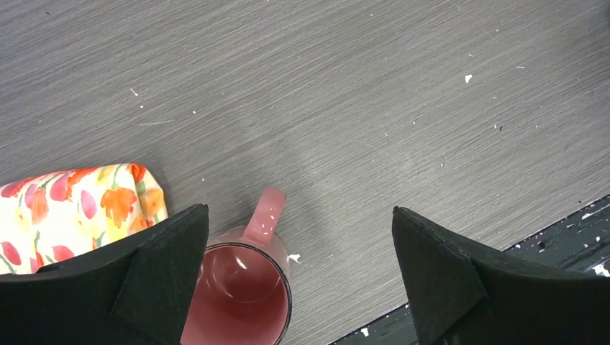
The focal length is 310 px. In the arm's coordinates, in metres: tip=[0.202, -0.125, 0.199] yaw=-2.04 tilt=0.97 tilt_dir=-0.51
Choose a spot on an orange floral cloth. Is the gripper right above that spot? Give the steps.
Orange floral cloth: at (73, 210)
Going straight down, the gripper lands at: (291, 207)
Gap right in the picture ≈ -0.196 m
Gap up in the picture ≈ -0.003 m
Picture right, in the arm's axes = (cos(yaw), sin(yaw)) = (cos(-2.04), sin(-2.04)) = (-0.452, -0.892)
Picture up, in the arm's axes = (-sin(yaw), cos(yaw)) = (0.892, -0.452)
Move = gap right · picture right + gap up · picture up = -0.196 · (-0.452, -0.892) + (-0.003) · (0.892, -0.452) = (0.086, 0.176) m
Goal = tip + move = (0.202, -0.125) + (0.086, 0.176) = (0.288, 0.051) m
Length of the move = √(0.086² + 0.176²) = 0.196 m
Lined up (within 0.02 m)? 0.196 ≥ 0.02, so no
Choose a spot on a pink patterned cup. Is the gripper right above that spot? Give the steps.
Pink patterned cup: at (240, 310)
Going straight down, the gripper lands at: (291, 207)
Gap right in the picture ≈ -0.049 m
Gap up in the picture ≈ -0.100 m
Picture right, in the arm's axes = (cos(yaw), sin(yaw)) = (cos(-2.04), sin(-2.04)) = (-0.452, -0.892)
Picture up, in the arm's axes = (-sin(yaw), cos(yaw)) = (0.892, -0.452)
Move = gap right · picture right + gap up · picture up = -0.049 · (-0.452, -0.892) + (-0.100) · (0.892, -0.452) = (-0.067, 0.089) m
Goal = tip + move = (0.202, -0.125) + (-0.067, 0.089) = (0.135, -0.036) m
Length of the move = √((-0.067)² + 0.089²) = 0.111 m
Lined up (within 0.02 m)? 0.111 ≥ 0.02, so no
